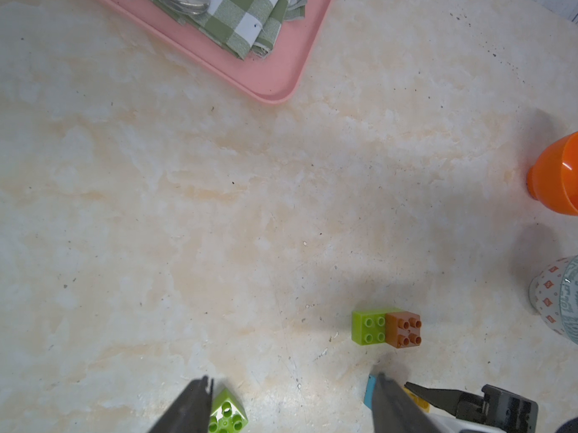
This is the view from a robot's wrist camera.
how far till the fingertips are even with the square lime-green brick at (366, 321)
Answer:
167 millimetres.
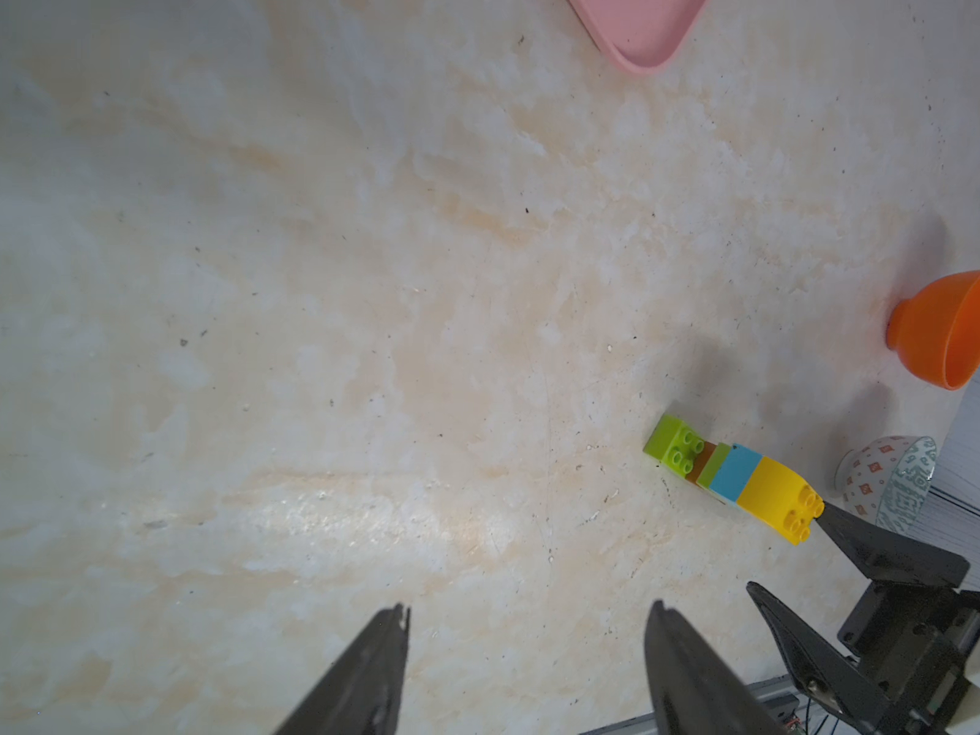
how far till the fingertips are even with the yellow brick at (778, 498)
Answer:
119 millimetres.
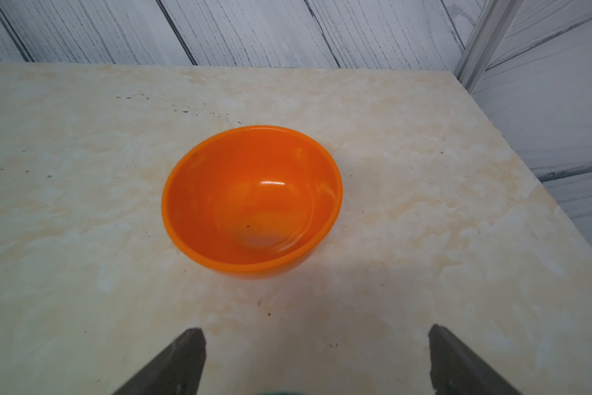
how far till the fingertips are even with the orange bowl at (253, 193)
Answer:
102 millimetres.
